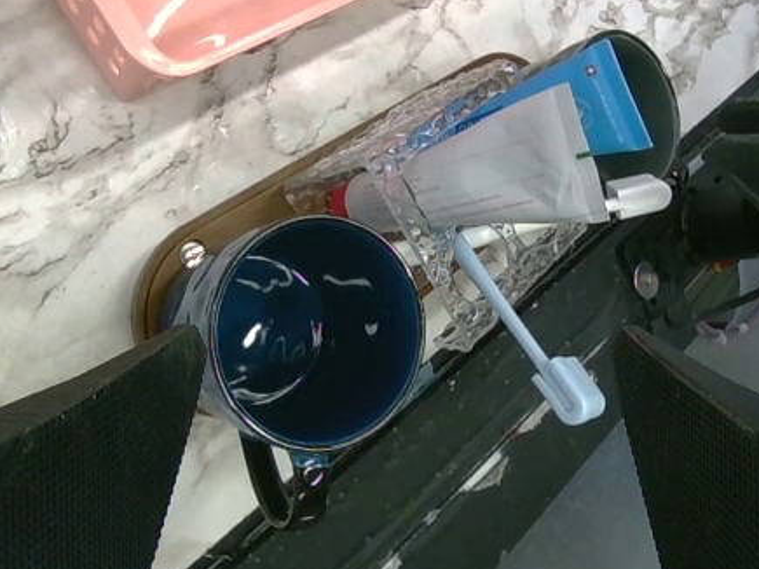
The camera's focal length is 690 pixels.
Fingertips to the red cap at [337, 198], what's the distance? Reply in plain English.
Distance from the fingertips to the red cap at [337, 198]: 184 mm.
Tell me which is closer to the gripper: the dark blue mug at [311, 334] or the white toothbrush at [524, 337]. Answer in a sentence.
Weighing the dark blue mug at [311, 334] against the white toothbrush at [524, 337], the one closer to the hand is the white toothbrush.
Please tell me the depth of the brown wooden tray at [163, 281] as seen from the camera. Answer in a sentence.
Along the camera's viewing axis, the brown wooden tray at [163, 281] is 303 mm out.
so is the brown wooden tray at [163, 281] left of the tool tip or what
Yep.
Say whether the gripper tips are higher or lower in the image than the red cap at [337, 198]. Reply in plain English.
In the image, the gripper tips appear lower than the red cap at [337, 198].
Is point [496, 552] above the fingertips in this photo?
Nope.
